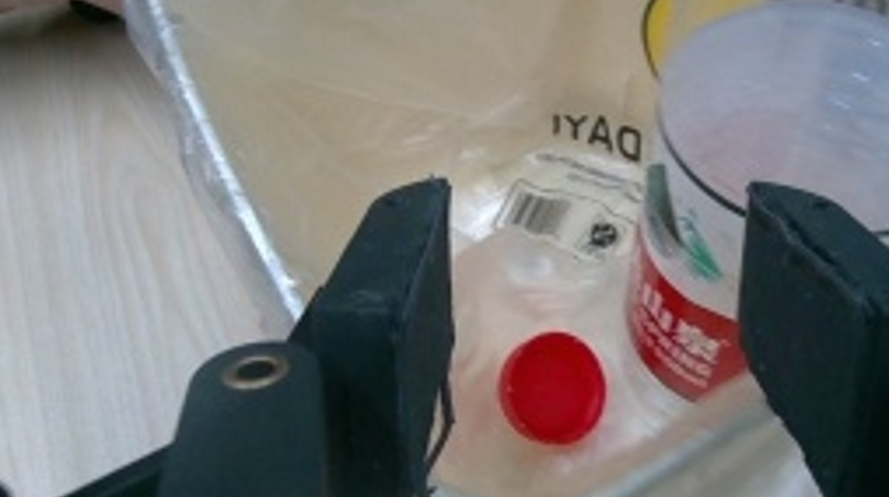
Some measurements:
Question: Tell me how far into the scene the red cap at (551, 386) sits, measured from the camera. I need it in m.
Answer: Approximately 0.229 m.

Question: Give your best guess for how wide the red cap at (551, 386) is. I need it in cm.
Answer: That'd be about 3.0 cm.

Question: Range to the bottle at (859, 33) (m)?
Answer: That's 0.116 m.

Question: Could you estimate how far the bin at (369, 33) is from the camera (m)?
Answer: About 0.219 m.

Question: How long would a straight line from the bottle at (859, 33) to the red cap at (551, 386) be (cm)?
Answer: Approximately 14.7 cm.

